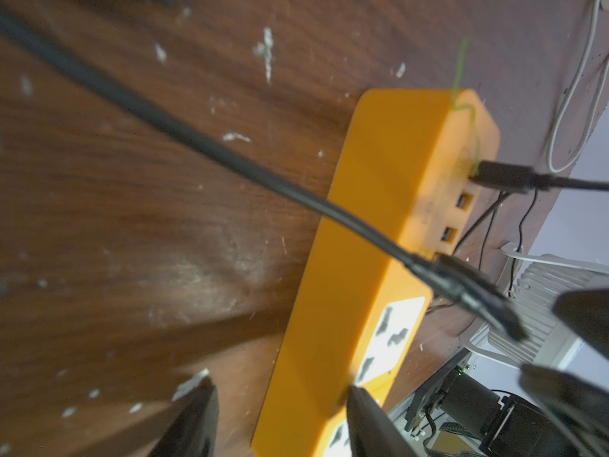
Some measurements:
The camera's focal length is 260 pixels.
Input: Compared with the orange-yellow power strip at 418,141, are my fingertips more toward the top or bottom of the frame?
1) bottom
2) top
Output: 1) bottom
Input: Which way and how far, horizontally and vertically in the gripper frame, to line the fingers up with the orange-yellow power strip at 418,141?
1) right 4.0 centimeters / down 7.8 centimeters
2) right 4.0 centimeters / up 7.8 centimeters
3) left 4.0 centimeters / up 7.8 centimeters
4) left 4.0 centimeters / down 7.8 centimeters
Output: 2) right 4.0 centimeters / up 7.8 centimeters
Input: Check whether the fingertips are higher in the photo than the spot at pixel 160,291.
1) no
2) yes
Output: 1) no
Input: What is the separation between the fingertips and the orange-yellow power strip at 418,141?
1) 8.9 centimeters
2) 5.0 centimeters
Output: 1) 8.9 centimeters
